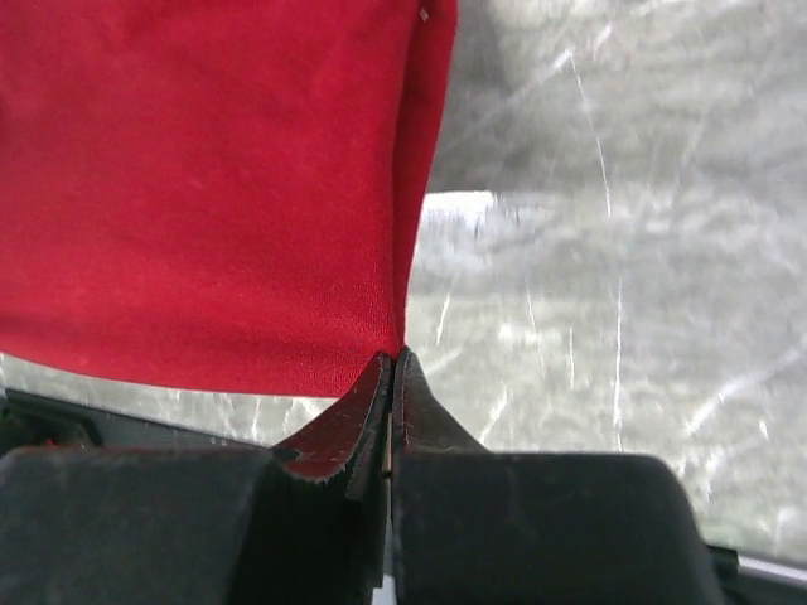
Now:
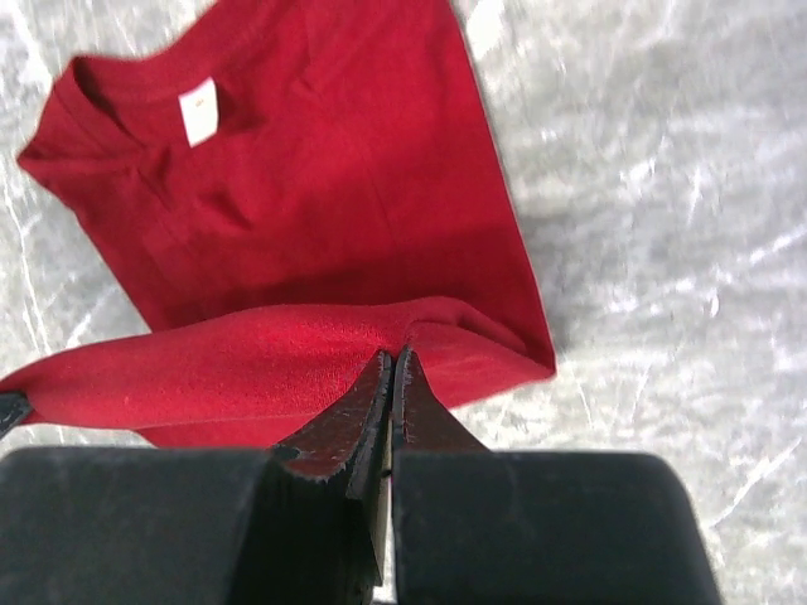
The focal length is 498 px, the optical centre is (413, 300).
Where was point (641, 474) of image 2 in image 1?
on the gripper
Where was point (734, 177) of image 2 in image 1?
out of view
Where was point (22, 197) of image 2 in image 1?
out of view
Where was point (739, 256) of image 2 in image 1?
out of view
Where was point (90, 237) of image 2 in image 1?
out of view
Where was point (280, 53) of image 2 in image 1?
out of view
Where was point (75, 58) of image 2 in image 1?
out of view
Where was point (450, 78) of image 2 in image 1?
out of view
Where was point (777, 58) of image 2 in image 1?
out of view
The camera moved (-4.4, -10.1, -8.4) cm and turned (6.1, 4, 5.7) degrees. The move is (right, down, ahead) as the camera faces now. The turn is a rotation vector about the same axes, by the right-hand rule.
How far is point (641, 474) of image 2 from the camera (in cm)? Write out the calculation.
Match in image 1: it moves with the camera, so can't triangulate
Depth ~ 3.3 cm
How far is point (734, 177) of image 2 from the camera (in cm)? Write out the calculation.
Match in image 1: out of view, so can't triangulate
Depth ~ 23.4 cm
